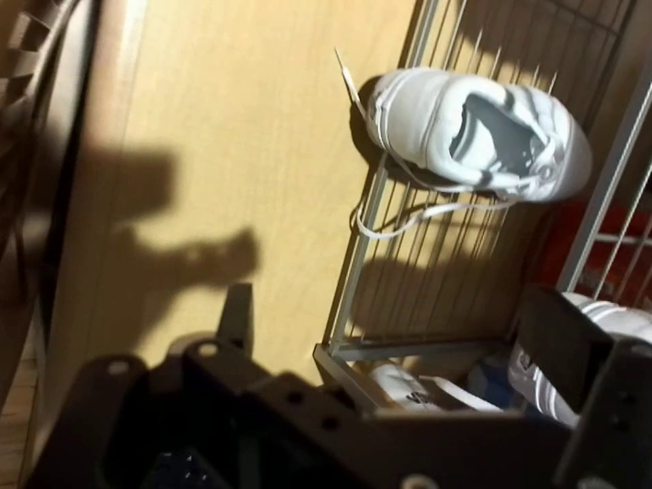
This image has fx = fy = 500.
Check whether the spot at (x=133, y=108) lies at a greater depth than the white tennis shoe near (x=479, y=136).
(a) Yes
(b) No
b
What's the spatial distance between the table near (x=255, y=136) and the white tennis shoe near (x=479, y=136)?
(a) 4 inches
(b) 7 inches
b
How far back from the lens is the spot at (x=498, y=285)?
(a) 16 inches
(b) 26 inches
b
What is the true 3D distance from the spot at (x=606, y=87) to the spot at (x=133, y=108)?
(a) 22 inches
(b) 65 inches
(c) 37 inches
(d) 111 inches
a
